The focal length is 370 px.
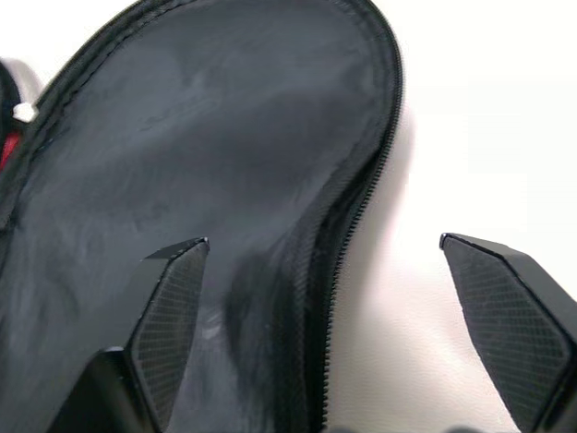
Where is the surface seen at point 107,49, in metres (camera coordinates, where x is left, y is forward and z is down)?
(0.096, 0.192, -0.089)

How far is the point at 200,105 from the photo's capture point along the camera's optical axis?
155 mm

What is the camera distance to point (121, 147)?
16.1cm

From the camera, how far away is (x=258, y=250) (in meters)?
0.114

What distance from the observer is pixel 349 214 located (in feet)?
0.368

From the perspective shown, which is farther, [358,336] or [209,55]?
[209,55]

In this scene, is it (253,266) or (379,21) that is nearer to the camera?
(253,266)

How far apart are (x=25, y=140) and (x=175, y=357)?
164 millimetres

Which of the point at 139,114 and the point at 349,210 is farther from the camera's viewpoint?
the point at 139,114

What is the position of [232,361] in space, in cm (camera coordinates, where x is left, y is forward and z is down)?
(1.6, 10.0, 4.0)

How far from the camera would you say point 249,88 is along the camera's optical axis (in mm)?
149

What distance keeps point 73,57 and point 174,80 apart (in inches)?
2.99

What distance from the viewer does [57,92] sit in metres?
0.192

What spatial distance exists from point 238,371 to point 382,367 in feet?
0.140

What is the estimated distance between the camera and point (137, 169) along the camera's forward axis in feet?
0.498

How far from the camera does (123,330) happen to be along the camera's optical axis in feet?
0.196

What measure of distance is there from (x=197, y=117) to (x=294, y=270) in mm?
84

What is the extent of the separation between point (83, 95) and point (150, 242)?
0.339 feet

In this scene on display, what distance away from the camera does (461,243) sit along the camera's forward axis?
94mm

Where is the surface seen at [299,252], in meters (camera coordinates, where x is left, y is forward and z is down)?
(-0.003, 0.106, 0.010)

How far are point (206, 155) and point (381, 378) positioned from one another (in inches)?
3.90
